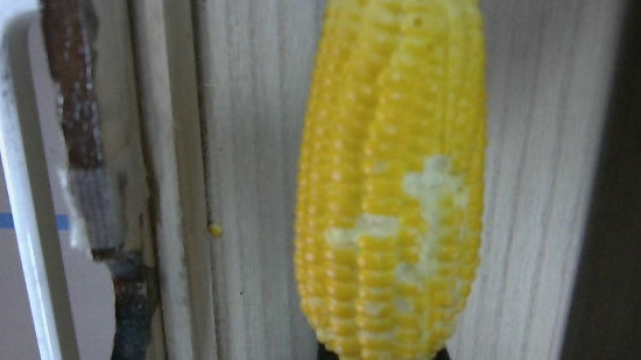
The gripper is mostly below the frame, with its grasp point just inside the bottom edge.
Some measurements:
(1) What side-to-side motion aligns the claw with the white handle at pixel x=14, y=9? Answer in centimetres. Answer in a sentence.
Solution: The left-right offset of the white handle at pixel x=14, y=9 with respect to the end effector is 10.1 cm to the left.
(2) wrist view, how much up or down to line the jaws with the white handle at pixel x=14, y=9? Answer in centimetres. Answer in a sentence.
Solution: The vertical component of the white handle at pixel x=14, y=9's offset from the gripper axis, in the wrist image, is 10.0 cm up.
